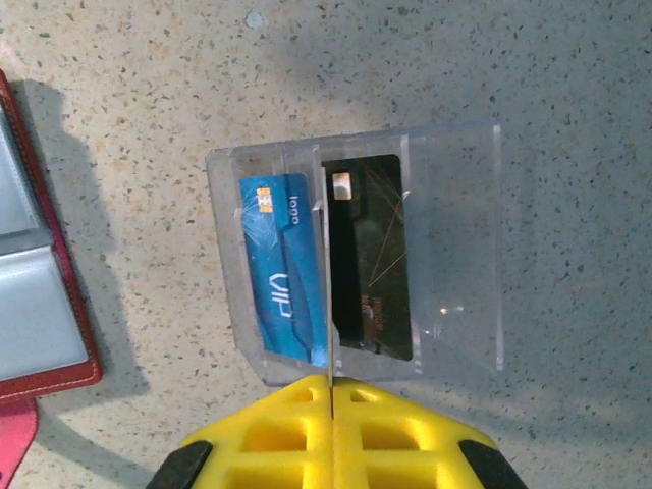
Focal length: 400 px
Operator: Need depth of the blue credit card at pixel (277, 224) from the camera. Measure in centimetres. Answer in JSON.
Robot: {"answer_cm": 17.3}
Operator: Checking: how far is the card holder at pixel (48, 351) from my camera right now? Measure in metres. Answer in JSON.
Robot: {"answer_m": 0.199}
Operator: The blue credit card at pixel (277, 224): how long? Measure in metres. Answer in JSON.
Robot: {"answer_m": 0.085}
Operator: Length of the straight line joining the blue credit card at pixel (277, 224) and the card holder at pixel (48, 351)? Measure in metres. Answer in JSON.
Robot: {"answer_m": 0.138}
